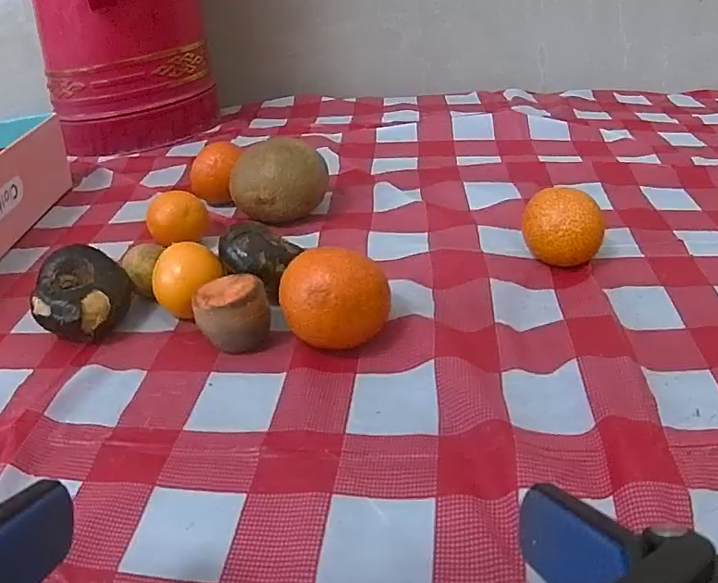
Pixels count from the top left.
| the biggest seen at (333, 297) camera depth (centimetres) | 24.3 |
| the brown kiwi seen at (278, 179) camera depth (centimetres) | 35.4 |
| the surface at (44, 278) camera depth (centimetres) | 27.6 |
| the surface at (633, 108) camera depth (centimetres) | 54.9 |
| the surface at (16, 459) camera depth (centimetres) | 20.8 |
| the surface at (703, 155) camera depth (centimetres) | 44.0 |
